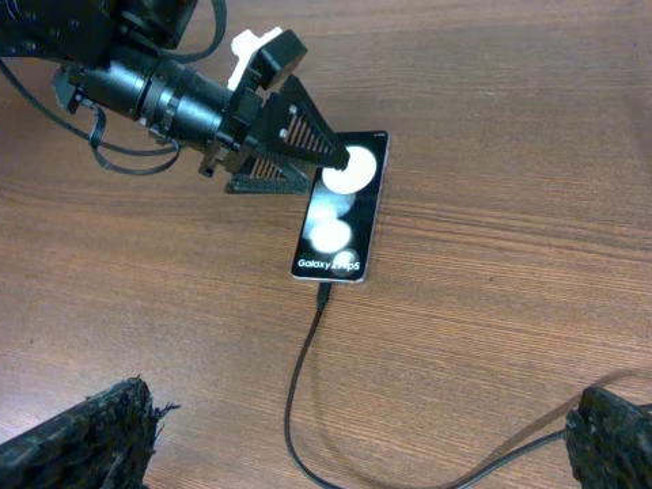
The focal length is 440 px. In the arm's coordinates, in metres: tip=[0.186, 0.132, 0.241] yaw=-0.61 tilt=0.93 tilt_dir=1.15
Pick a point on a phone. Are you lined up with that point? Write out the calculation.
Phone: at (333, 250)
Going straight down, the gripper lands at: (455, 450)
Gap right in the image: about -0.096 m
Gap up in the image: about 0.169 m
Image right, in the arm's axes = (cos(yaw), sin(yaw)) = (cos(-0.61), sin(-0.61)) = (0.820, -0.573)
Image up, in the arm's axes = (-sin(yaw), cos(yaw)) = (0.573, 0.820)
Move = gap right * image right + gap up * image up = -0.096 * (0.820, -0.573) + 0.169 * (0.573, 0.820) = (0.018, 0.194) m
New position = tip + move = (0.186, 0.132) + (0.018, 0.194) = (0.204, 0.326) m
Length of the move = sqrt(0.018^2 + 0.194^2) = 0.195 m
Lined up (within 0.02 m)? 0.195 >= 0.02, so no
